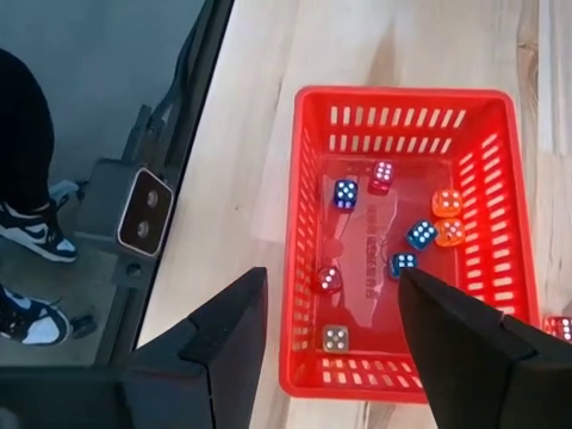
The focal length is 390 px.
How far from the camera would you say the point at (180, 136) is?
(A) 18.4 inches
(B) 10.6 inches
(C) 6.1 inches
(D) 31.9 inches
(B) 10.6 inches

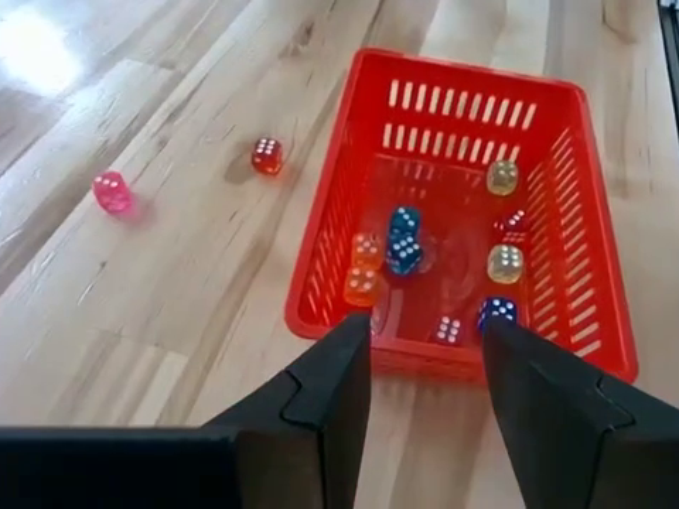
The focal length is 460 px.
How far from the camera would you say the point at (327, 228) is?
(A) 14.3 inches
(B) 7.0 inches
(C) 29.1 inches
(B) 7.0 inches

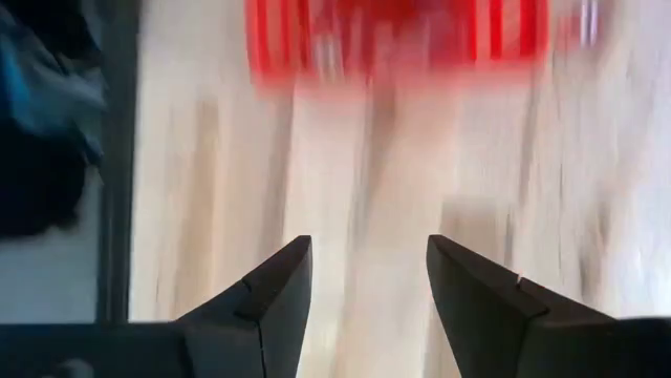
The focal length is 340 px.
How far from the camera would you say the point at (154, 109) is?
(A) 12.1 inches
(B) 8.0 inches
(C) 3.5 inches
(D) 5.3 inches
(B) 8.0 inches

